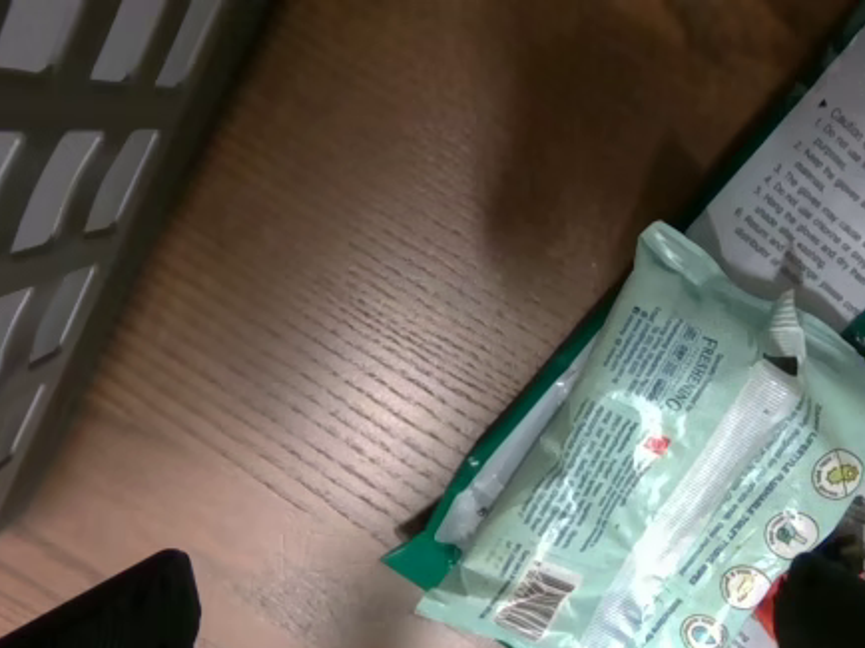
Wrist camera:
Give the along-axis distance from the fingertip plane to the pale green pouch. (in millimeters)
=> 66
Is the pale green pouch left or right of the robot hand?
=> right
